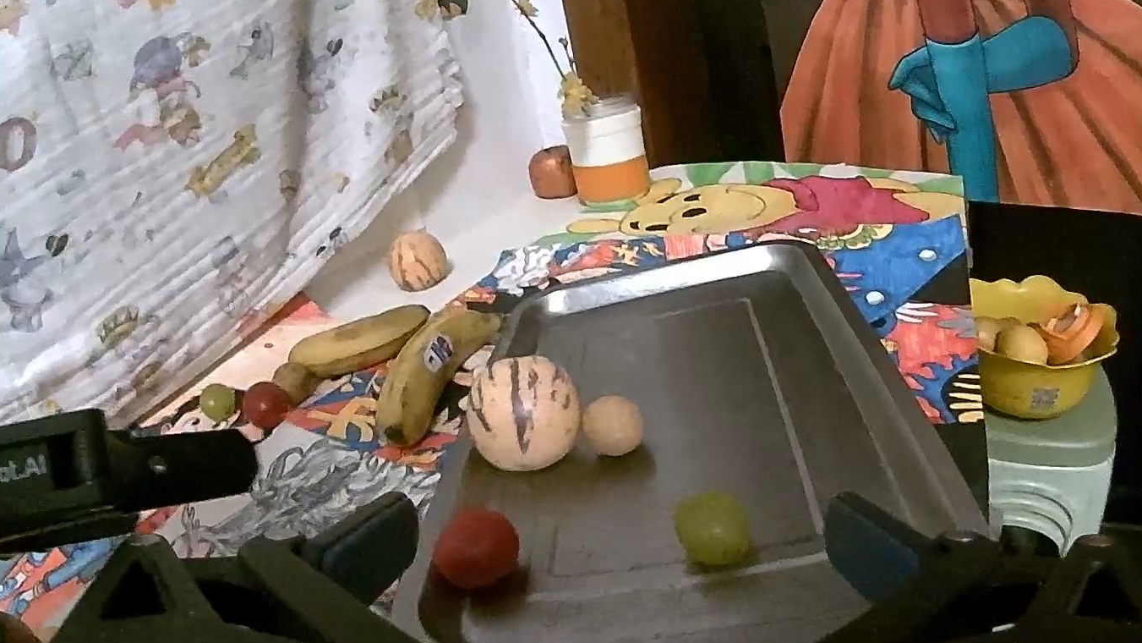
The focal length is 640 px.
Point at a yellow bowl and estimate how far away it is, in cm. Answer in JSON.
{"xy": [1024, 390], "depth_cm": 56.8}
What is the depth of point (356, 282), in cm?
54.9
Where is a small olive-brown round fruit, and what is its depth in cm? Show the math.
Location: (611, 425)
Edge pixels: (603, 396), (622, 454)
Span in pixels = √((622 − 603)² + (454 − 396)²) = 61 px
Real span ≈ 2.6 cm
Depth = focal length × real span / span in pixels = 640 × 2.6 / 61 = 27.3 cm
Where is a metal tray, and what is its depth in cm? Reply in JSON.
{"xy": [756, 375], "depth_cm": 31.0}
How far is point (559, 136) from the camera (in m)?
0.76
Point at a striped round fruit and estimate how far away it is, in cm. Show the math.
Location: (521, 402)
Edge pixels: (524, 356), (524, 470)
Span in pixels = 470 − 356 = 114 px
Real span ≈ 4.9 cm
Depth = focal length × real span / span in pixels = 640 × 4.9 / 114 = 27.5 cm
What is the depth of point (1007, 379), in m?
0.57
